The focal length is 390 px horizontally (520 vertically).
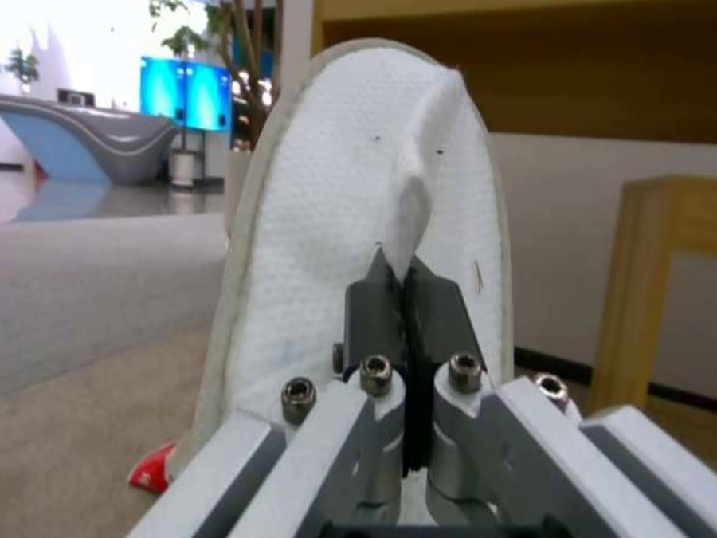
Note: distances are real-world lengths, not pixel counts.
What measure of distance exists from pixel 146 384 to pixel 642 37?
4.053 feet

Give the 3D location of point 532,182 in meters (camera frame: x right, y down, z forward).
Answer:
(0.566, -0.210, 1.243)

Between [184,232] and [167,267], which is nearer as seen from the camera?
[167,267]

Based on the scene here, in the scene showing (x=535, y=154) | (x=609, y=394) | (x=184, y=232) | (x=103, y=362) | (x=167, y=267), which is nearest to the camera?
(x=609, y=394)

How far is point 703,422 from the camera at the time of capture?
844 millimetres

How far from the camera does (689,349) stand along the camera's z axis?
3.550 ft

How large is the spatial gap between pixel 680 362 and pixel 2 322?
2.071 meters

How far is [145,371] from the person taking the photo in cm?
101.9

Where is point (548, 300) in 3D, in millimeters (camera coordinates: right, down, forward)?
(617, 76, 1239)

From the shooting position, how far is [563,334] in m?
1.222

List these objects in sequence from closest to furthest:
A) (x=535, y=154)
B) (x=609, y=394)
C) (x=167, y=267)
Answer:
1. (x=609, y=394)
2. (x=535, y=154)
3. (x=167, y=267)

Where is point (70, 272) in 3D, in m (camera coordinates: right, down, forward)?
(-1.339, 0.011, 1.760)

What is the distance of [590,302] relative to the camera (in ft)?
3.899

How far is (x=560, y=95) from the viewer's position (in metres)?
0.913

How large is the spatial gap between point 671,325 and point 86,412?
1534 mm

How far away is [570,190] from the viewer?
119.9cm

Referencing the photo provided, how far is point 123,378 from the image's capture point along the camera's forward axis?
97.6 centimetres

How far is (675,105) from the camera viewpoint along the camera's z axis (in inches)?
32.73

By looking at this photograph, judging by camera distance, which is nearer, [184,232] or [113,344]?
[113,344]

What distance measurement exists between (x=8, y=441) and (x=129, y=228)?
2.457m

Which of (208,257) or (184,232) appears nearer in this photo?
(208,257)

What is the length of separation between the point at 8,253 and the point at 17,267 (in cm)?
27.7

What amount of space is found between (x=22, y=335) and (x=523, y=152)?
1616 millimetres
